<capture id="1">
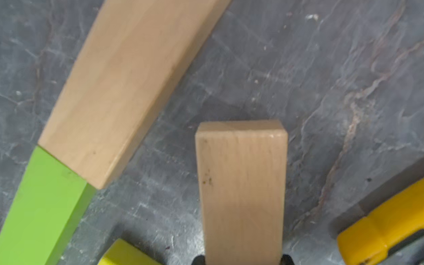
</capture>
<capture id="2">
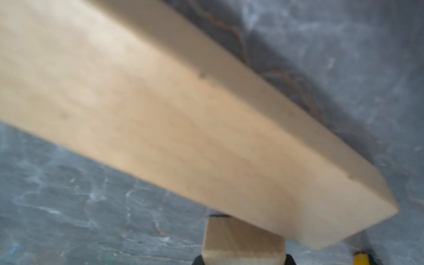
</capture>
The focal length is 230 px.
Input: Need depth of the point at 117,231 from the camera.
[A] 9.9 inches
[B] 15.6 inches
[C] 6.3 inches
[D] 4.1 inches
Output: D
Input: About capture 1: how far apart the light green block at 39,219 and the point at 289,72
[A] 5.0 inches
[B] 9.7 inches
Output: A
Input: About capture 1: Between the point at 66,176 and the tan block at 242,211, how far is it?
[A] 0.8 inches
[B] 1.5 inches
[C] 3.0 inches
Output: C
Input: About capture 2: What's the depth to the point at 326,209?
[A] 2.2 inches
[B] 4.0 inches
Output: A
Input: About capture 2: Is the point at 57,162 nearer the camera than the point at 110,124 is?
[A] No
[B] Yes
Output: A
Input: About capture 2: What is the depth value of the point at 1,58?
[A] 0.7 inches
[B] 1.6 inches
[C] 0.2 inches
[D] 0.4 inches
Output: B
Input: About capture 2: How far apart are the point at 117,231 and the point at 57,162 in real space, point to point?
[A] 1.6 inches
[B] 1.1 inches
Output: A
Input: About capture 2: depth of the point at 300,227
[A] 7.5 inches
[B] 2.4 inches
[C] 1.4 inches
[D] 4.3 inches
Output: B
